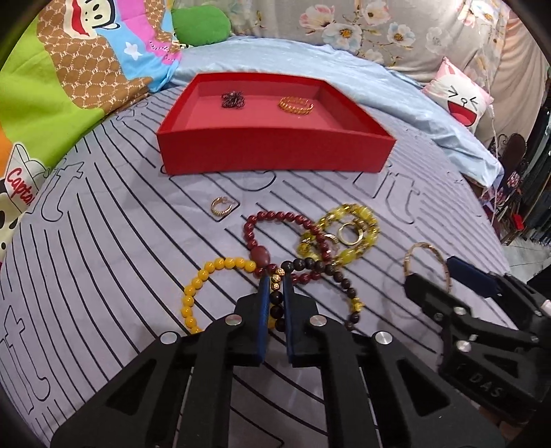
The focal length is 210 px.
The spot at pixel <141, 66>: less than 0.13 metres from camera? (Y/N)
N

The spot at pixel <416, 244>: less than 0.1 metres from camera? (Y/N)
N

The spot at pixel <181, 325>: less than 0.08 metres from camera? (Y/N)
N

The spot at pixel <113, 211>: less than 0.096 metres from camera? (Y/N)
N

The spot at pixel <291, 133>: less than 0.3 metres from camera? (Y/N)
Y

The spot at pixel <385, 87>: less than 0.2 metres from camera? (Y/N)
N

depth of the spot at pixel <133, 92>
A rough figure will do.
~0.27 metres

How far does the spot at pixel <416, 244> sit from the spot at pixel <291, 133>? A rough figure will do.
~0.16 metres

